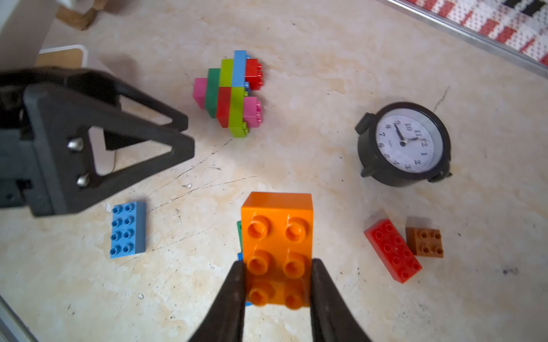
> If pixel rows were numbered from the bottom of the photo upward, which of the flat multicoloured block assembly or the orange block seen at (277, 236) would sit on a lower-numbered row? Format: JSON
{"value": "the orange block"}
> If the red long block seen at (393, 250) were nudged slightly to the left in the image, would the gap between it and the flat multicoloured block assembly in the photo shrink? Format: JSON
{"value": "yes"}
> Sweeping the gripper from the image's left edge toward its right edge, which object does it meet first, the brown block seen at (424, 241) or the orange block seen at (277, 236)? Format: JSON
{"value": "the orange block"}
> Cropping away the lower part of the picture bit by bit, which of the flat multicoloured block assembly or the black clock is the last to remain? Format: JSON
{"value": "the flat multicoloured block assembly"}
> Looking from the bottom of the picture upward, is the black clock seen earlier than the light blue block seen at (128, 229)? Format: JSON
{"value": "no"}
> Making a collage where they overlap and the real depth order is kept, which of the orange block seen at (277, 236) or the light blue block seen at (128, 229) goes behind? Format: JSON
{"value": "the light blue block"}
